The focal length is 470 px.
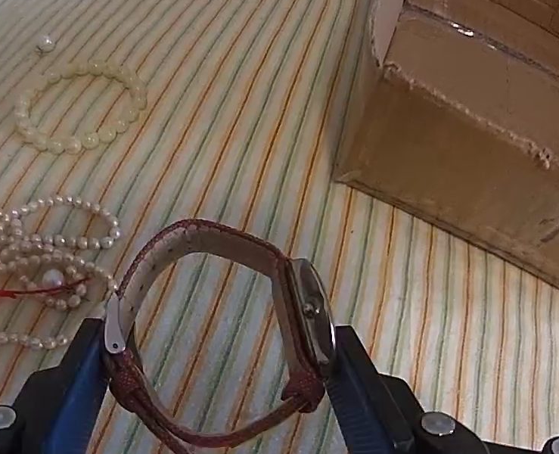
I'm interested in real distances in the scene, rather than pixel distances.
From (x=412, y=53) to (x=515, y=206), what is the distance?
12.9 centimetres

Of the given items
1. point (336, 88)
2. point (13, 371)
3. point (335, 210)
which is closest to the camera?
point (13, 371)

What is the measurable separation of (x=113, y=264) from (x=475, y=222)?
135 mm

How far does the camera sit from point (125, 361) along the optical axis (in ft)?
0.327

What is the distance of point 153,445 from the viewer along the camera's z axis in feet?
0.421

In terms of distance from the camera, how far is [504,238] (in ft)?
0.549

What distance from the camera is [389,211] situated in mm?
186

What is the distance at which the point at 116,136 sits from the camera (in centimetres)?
18.6

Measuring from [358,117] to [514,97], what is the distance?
144 mm

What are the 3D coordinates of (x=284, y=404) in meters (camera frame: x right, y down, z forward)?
(0.002, 0.041, 0.103)

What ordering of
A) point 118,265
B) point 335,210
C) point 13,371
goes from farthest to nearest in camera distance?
1. point 335,210
2. point 118,265
3. point 13,371

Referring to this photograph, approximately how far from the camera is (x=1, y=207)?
0.159 m

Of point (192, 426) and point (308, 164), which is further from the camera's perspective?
point (308, 164)

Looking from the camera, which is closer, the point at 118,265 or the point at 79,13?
the point at 118,265

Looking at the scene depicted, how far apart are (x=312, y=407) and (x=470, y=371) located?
0.084m

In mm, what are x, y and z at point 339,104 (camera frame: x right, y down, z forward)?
(29, -57, 215)

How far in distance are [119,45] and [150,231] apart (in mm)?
114

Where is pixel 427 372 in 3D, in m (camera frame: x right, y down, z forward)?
(0.053, 0.051, 0.154)

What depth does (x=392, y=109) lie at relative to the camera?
14.1 centimetres

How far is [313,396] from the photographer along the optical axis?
101 millimetres

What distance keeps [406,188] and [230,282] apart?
7.4 cm

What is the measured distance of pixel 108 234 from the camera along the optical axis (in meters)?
0.163

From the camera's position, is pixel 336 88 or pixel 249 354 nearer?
pixel 249 354
